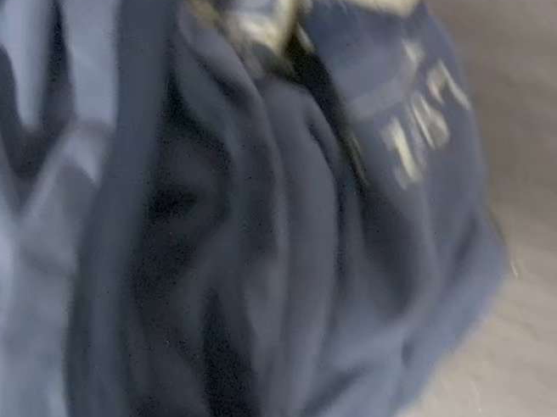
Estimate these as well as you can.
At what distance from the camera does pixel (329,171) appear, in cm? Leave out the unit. 16.6
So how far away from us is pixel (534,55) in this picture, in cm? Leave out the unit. 21.6
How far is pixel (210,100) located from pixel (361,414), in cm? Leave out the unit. 11.2
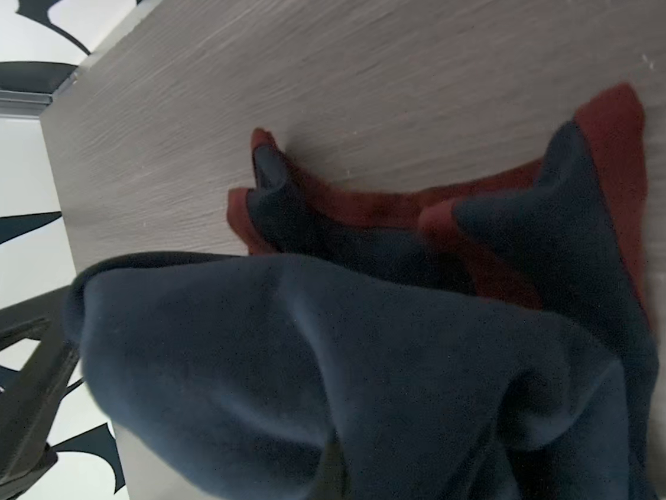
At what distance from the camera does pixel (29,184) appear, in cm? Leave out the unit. 65.3
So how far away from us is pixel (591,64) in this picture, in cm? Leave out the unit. 13.1
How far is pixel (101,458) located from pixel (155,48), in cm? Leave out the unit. 63.4
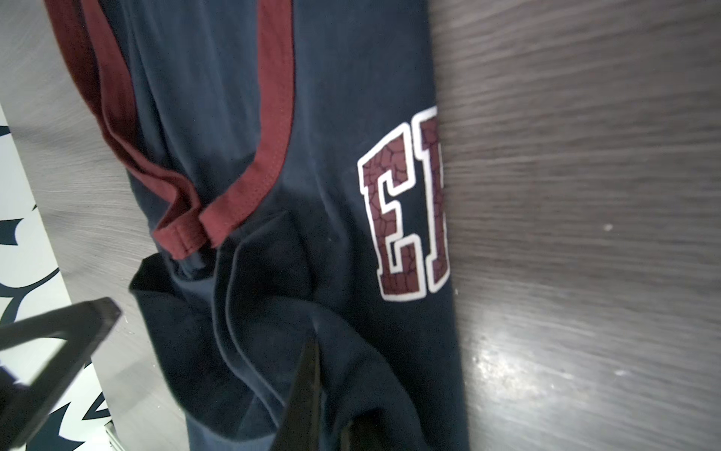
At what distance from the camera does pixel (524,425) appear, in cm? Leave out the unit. 10.3
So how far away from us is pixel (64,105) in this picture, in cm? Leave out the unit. 27.5
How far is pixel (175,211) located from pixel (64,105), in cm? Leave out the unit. 26.3
